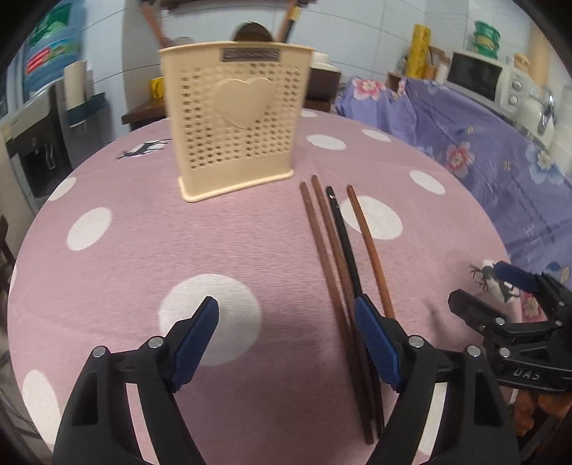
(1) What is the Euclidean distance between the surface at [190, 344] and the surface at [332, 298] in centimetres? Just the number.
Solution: 10.3
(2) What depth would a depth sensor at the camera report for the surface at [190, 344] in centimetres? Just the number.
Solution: 7.6
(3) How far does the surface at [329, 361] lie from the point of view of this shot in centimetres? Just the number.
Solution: 11.9
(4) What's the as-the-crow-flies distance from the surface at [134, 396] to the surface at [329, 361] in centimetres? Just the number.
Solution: 12.6
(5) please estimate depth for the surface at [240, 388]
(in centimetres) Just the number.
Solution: 10.2
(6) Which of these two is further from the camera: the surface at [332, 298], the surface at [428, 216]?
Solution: surface at [428, 216]
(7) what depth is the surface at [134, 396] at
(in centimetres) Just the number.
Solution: 8.4
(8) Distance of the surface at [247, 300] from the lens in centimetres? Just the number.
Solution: 14.3
